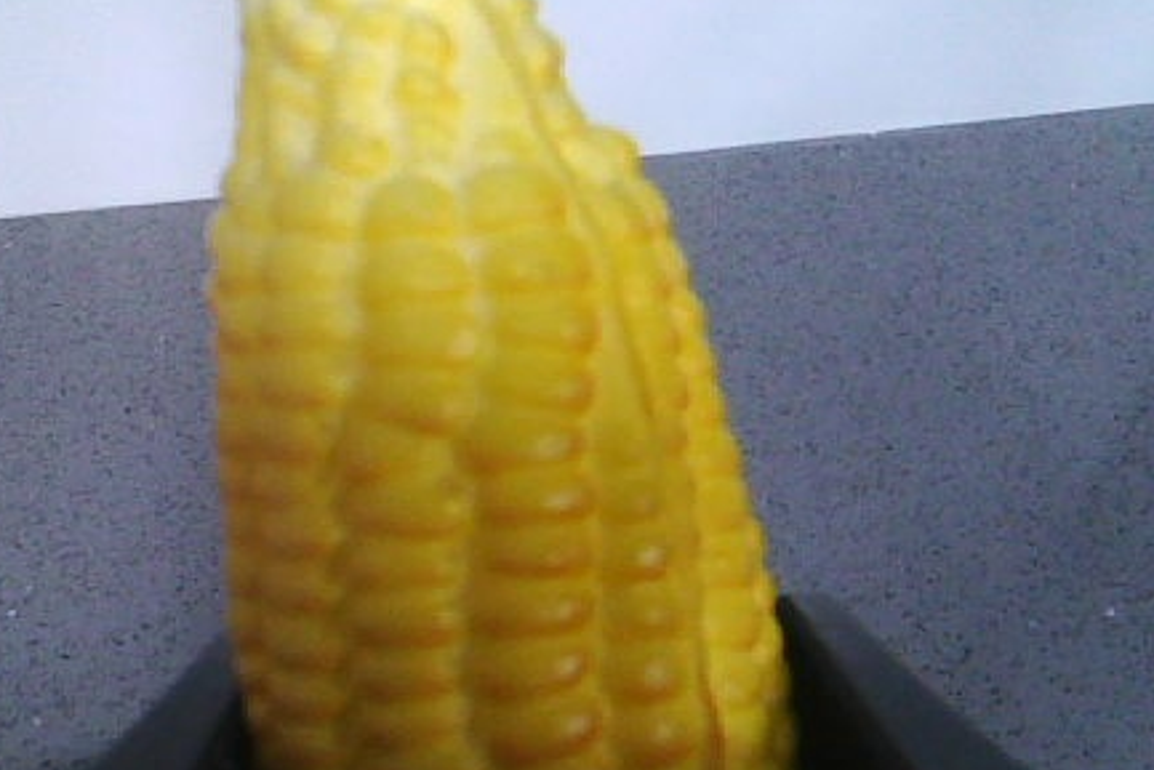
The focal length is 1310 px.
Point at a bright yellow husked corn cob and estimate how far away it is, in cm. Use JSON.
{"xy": [502, 590], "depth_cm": 9.0}
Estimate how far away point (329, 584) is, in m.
0.09
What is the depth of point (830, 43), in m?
0.60
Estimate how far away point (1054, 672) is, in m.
0.47
